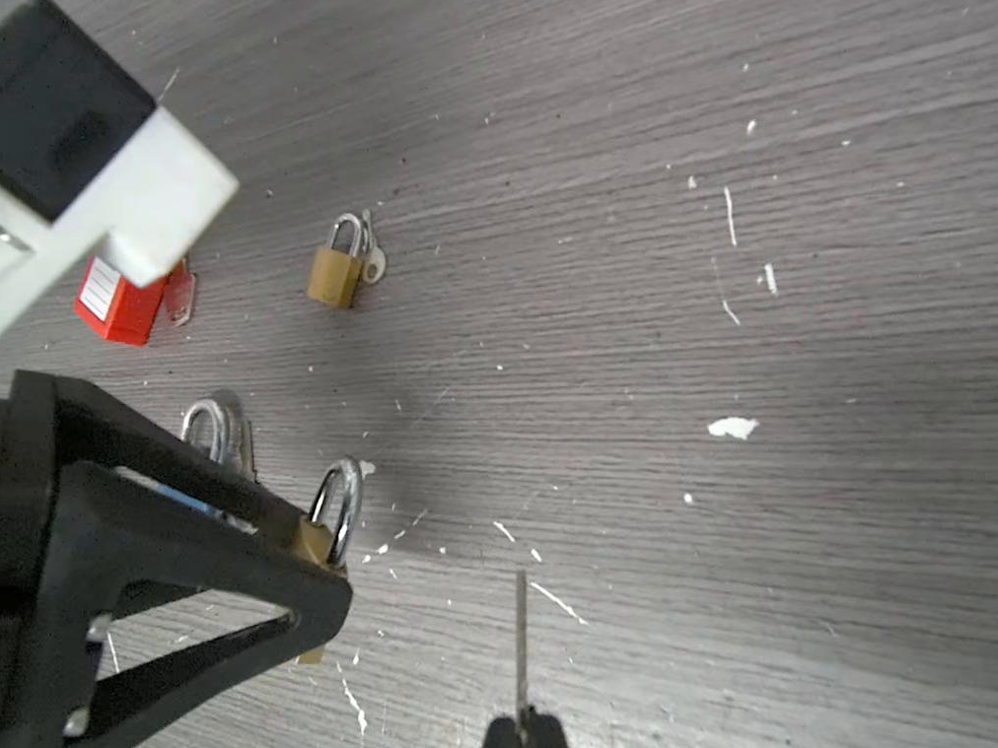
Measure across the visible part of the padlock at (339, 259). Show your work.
Actual size: about 3.8 cm
Edges: (325, 304), (354, 215)
Size in the image = sqrt((354 - 325)^2 + (304 - 215)^2) = 94 px
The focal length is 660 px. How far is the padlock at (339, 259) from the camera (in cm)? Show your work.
Distance = focal length * actual size / size in the image = 660 * 3.8 / 94 = 26.7 cm
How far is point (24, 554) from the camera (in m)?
0.13
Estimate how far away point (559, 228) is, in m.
0.22
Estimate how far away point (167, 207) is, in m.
0.13
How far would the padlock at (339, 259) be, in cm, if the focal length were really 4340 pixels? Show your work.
Distance = focal length * actual size / size in the image = 4340 * 3.8 / 94 = 175.4 cm
